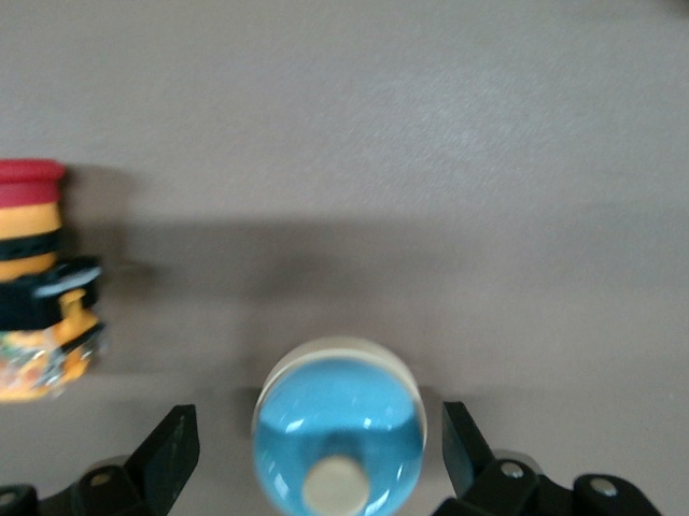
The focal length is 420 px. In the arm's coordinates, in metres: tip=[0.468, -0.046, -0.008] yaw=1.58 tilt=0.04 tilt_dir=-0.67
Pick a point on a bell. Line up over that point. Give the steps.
Bell: at (339, 425)
Going straight down, the gripper lands at: (319, 411)
Error right in the image ≈ 0.009 m
Error up in the image ≈ 0.015 m (measured in the arm's xy plane; from this camera angle, the point appears below the landing spot)
Image right, in the arm's axes = (cos(yaw), sin(yaw)) = (cos(1.58), sin(1.58)) = (-0.009, 1.000)
Image up, in the arm's axes = (-sin(yaw), cos(yaw)) = (-1.000, -0.009)
Move = error right × image right + error up × image up = 0.009 × (-0.009, 1.000) + 0.015 × (-1.000, -0.009) = (-0.015, 0.009) m
Target = tip + move = (0.468, -0.046) + (-0.015, 0.009) = (0.453, -0.037) m
Distance to move = √((-0.015)² + 0.009²) = 0.017 m
Lined up to begin with (within 0.02 m)? 0.017 < 0.02, so yes
